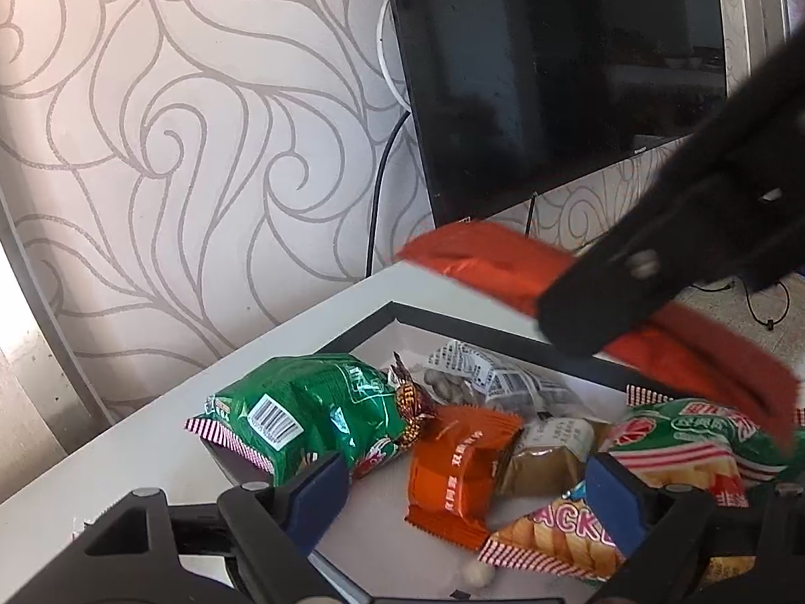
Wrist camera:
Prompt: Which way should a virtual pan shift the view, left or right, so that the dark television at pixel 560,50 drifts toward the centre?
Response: Right

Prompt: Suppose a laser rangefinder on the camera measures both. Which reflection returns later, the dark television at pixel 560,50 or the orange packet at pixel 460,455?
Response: The dark television

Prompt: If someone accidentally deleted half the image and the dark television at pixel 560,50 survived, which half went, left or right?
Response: Left

